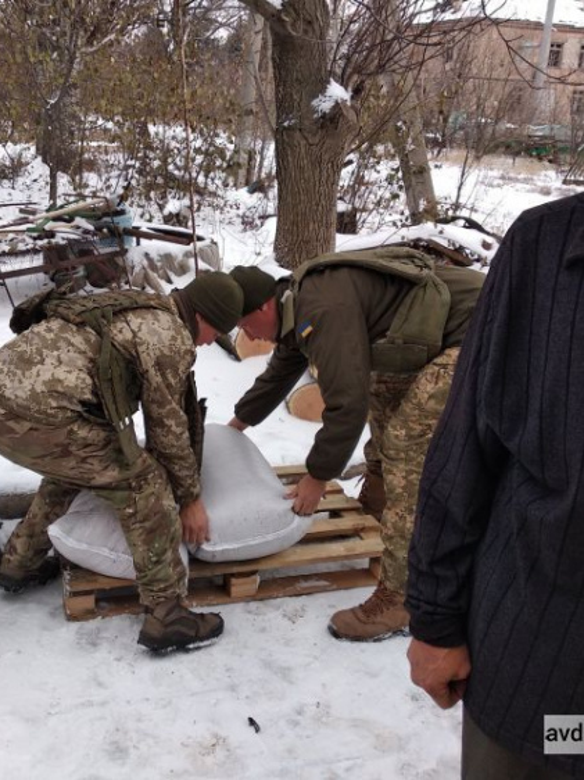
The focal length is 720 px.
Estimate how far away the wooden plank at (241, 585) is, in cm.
311.5
